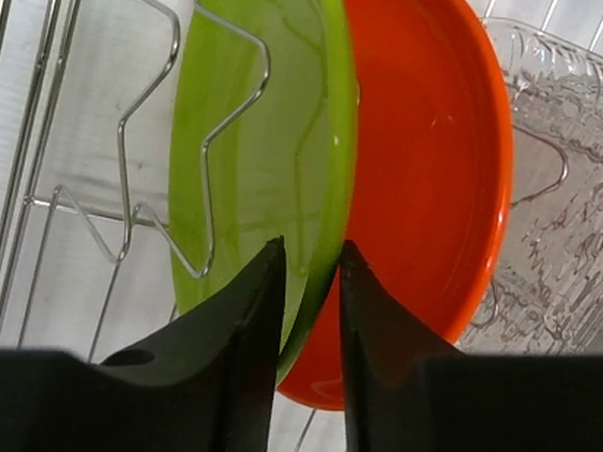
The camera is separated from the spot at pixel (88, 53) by 234mm.
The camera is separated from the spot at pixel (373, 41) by 180mm.
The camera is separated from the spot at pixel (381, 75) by 179mm.
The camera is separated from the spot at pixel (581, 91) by 188mm.
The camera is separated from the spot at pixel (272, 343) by 128mm.
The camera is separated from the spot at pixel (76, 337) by 292mm.
